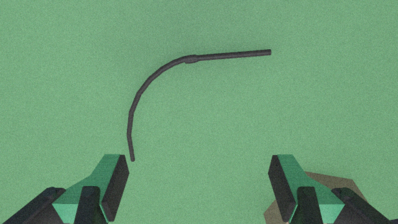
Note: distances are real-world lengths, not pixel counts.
Straight-line distance, the spot at 103,131 to the spot at 394,51: 0.305 meters.
The z-distance from the camera to the spot at 103,131 is 0.255 meters.
The spot at 187,84 has a depth from the camera of 0.223 meters.
From the lens, the spot at 194,45 is about 0.200 meters away.
From the camera's viewpoint, the farther of the spot at 229,191 and the spot at 265,151 is the spot at 229,191.
The camera sees the spot at 394,51 at a depth of 0.208 meters.
The distance between the lens and the spot at 205,214 is 0.371 meters.
